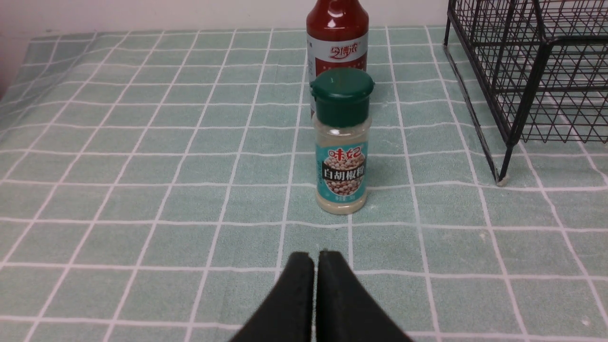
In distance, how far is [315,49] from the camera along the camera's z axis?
347 mm

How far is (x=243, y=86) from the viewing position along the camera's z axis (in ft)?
1.504

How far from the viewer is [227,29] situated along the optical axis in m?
0.569

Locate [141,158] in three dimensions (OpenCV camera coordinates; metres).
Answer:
(-0.144, -0.016, 0.376)

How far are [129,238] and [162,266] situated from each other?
0.128 ft

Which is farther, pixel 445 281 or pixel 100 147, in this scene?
pixel 100 147

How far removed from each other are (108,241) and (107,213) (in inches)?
1.16

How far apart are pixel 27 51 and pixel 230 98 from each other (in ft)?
1.067

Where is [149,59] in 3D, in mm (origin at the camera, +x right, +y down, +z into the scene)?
(-188, -141, 518)

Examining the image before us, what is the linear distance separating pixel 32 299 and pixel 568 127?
431 mm

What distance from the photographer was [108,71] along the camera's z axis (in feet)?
1.637

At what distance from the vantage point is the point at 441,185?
13.04 inches

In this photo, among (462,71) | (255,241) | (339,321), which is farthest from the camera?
(462,71)

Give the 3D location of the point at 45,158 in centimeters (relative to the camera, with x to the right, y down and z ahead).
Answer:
(-23.1, -1.6, 38.2)

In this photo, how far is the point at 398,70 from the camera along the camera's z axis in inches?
18.29

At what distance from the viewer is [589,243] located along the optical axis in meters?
0.284

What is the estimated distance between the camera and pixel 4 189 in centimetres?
35.4

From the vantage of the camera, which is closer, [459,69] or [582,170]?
[582,170]

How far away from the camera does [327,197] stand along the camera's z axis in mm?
306

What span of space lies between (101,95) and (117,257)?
0.766 feet

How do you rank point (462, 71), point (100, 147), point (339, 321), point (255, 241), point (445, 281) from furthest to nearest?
point (462, 71) → point (100, 147) → point (255, 241) → point (445, 281) → point (339, 321)

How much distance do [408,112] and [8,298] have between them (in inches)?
13.55

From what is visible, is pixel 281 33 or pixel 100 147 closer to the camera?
pixel 100 147
